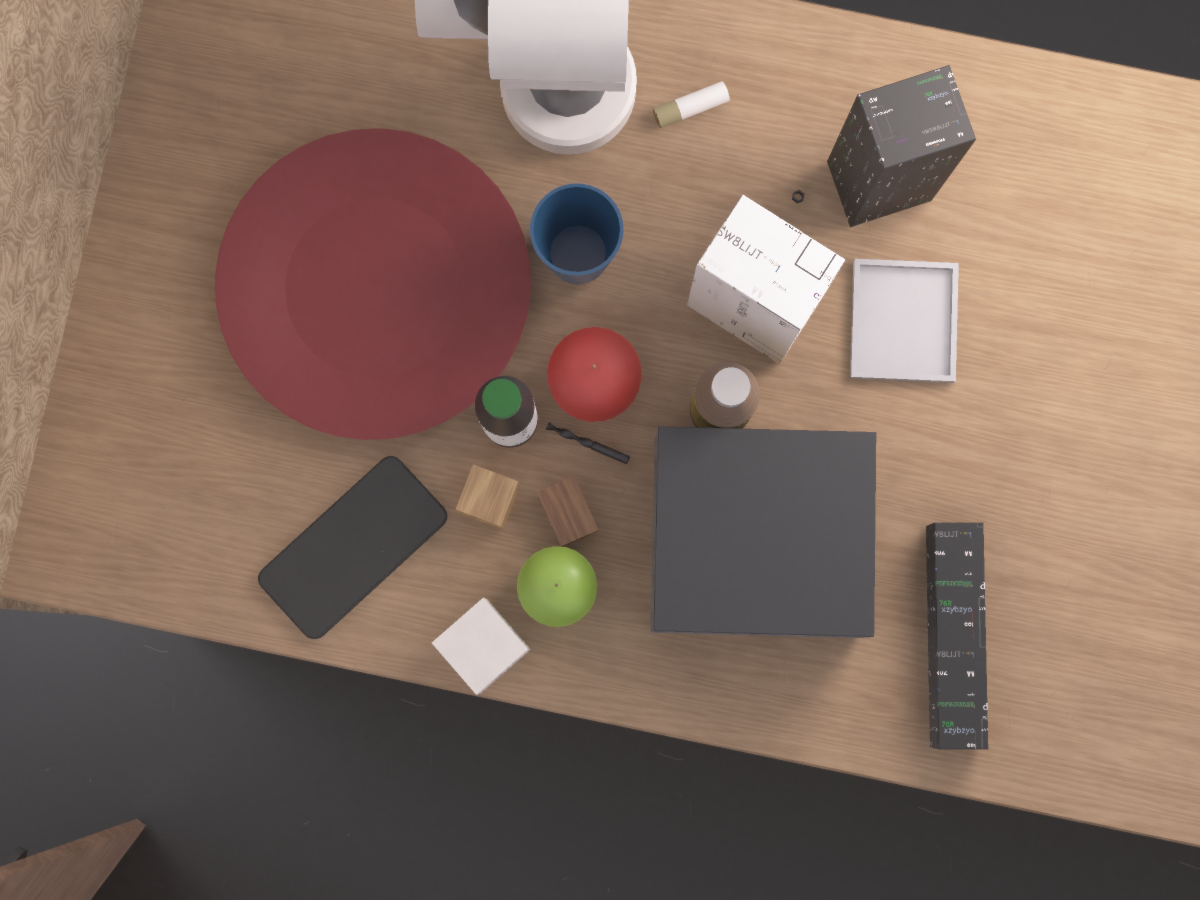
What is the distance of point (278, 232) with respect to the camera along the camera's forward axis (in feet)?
5.344

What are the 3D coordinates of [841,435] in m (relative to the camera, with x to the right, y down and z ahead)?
(0.194, -0.012, 1.523)

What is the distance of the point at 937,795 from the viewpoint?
232.8 cm

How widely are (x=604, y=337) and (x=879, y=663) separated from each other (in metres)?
0.360

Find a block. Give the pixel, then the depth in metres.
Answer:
[567,511], 1.588 metres

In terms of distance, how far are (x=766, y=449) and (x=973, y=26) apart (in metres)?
1.117

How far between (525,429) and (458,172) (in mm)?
244

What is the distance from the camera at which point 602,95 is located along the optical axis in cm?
161.2

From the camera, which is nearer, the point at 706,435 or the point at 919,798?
the point at 706,435

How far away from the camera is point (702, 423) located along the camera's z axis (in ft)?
5.137

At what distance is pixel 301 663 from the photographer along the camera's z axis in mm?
2346

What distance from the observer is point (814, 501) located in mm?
1517

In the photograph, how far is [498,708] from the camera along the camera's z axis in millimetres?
2340

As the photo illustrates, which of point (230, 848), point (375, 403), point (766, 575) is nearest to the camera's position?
point (766, 575)

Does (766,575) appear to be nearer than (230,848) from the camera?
Yes

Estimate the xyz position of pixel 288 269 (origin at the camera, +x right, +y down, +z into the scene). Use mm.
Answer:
(-268, -155, 1631)

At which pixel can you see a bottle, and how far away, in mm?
(506, 411), 1479 mm

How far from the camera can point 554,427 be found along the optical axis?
1.612 m

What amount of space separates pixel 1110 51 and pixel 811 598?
3.993 feet
